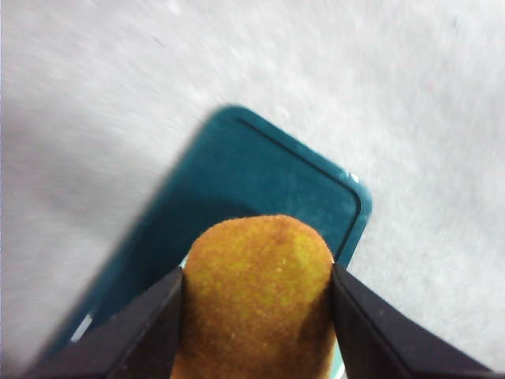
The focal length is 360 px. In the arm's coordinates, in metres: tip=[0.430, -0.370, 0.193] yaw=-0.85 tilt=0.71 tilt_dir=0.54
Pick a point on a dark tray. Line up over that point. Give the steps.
Dark tray: pixel (260, 174)
Where the gripper would land: (261, 276)
Error right in the image: about 0.026 m
Error up in the image: about 0.104 m
Image right, in the arm's axes = (cos(yaw), sin(yaw)) = (cos(-0.85), sin(-0.85)) = (0.660, -0.751)
Image up, in the arm's axes = (-sin(yaw), cos(yaw)) = (0.751, 0.660)
Move = error right * image right + error up * image up = 0.026 * (0.660, -0.751) + 0.104 * (0.751, 0.660) = (0.095, 0.049) m
Goal = tip + move = (0.430, -0.370) + (0.095, 0.049) = (0.525, -0.321) m
Distance to move = sqrt(0.095^2 + 0.049^2) = 0.107 m
Lined up already (within 0.02 m)? 0.107 >= 0.02, so no
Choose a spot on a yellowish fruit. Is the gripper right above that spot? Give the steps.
Yellowish fruit: pixel (257, 293)
Where the gripper would land: (261, 276)
Error right in the image: about -0.003 m
Error up in the image: about -0.007 m
Image right, in the arm's axes = (cos(yaw), sin(yaw)) = (cos(-0.85), sin(-0.85)) = (0.660, -0.751)
Image up, in the arm's axes = (-sin(yaw), cos(yaw)) = (0.751, 0.660)
Move = error right * image right + error up * image up = -0.003 * (0.660, -0.751) + (-0.007) * (0.751, 0.660) = (-0.007, -0.002) m
Goal = tip + move = (0.430, -0.370) + (-0.007, -0.002) = (0.423, -0.372) m
Distance to move = sqrt((-0.007)^2 + (-0.002)^2) = 0.007 m
Lined up (within 0.02 m)? 0.007 < 0.02, so yes
